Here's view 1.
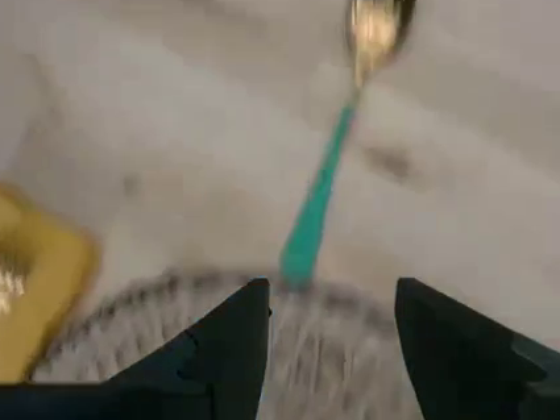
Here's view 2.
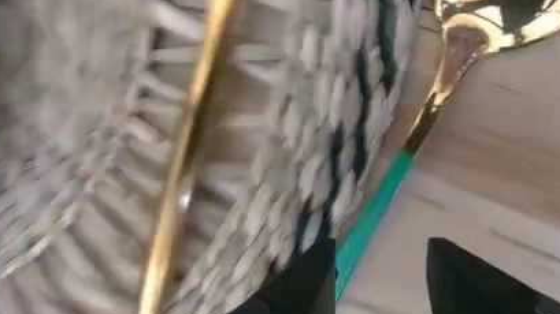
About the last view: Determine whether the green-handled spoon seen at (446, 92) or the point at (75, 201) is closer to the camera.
It looks like the green-handled spoon seen at (446, 92) is nearer.
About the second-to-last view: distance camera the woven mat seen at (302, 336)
0.248 metres or so.
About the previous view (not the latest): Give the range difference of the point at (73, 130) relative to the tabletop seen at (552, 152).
Something like 0.075 metres.
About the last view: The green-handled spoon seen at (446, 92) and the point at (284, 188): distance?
About 0.049 metres apart.
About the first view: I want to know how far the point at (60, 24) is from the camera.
Its depth is about 0.330 metres.
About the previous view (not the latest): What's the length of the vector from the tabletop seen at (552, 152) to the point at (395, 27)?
That's roughly 0.121 metres.
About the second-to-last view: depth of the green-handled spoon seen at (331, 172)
Its depth is about 0.264 metres.
